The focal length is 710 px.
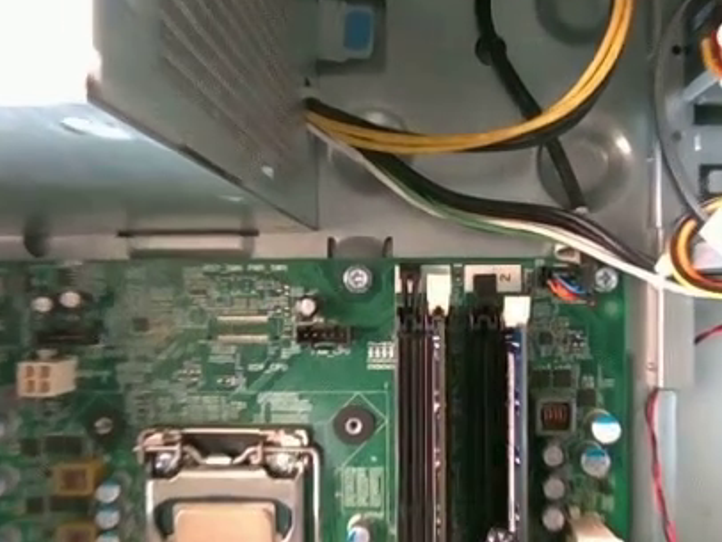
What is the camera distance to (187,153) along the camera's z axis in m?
0.099

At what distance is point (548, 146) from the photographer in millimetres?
212

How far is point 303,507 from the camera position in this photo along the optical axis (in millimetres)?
204

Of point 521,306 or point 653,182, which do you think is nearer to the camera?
point 521,306

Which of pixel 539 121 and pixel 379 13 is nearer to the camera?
pixel 539 121

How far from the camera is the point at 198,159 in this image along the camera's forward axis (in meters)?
0.104

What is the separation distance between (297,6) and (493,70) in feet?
0.212

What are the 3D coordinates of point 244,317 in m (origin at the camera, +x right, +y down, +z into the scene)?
(-0.034, 0.014, 0.212)

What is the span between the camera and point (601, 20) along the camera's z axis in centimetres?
21.5

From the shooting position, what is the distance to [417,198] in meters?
0.201

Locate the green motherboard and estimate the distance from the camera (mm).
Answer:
(281, 365), 210 mm

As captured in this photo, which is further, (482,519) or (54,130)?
(482,519)

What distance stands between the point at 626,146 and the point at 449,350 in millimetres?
85

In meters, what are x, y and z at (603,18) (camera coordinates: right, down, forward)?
(0.075, -0.077, 0.215)

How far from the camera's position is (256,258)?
21.3 cm

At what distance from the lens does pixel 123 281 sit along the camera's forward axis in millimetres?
215

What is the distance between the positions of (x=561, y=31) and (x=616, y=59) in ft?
0.189

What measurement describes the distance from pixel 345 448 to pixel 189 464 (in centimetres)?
4.6
